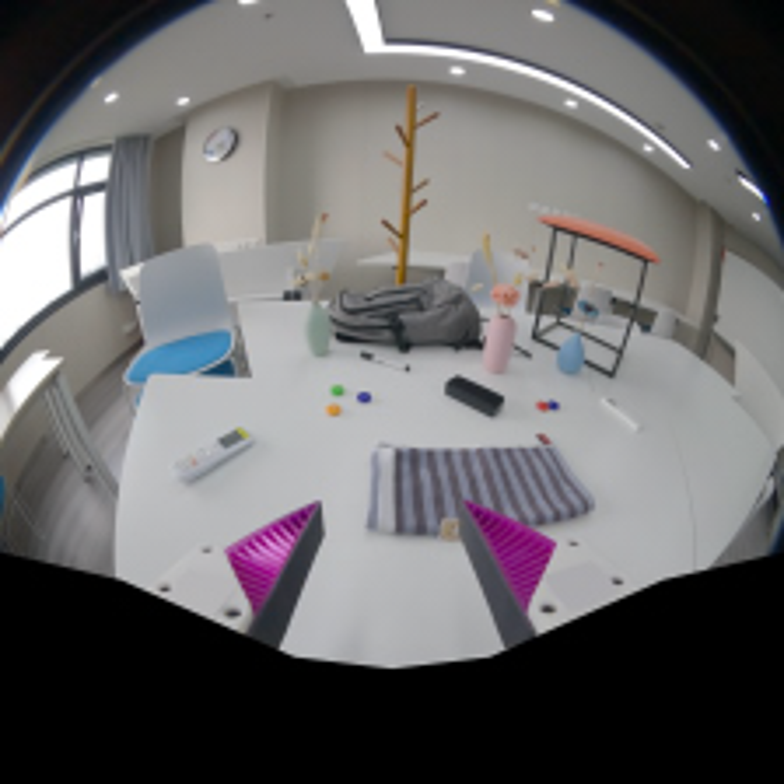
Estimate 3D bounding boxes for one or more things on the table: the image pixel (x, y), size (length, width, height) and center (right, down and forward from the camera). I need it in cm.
1. striped cloth: [414, 491]; [35.6, 16.2, 1.9]; [14.6, 14.8, 45.0] cm

